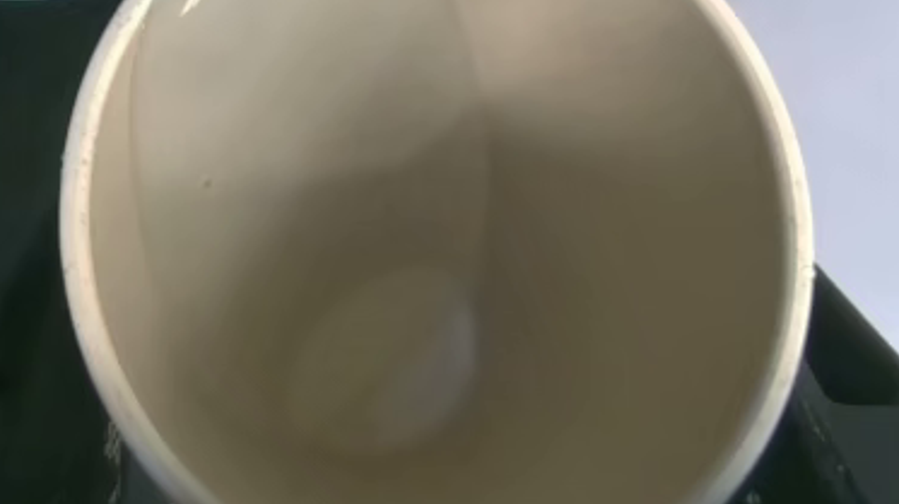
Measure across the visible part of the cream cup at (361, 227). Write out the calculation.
Actual size ≈ 7.1 cm
Endpoints: (61, 227), (811, 227)
Size in pixels = 811 - 61 = 750 px
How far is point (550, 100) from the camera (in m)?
0.108
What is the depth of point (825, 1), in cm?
38.4
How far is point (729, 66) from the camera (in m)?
0.083
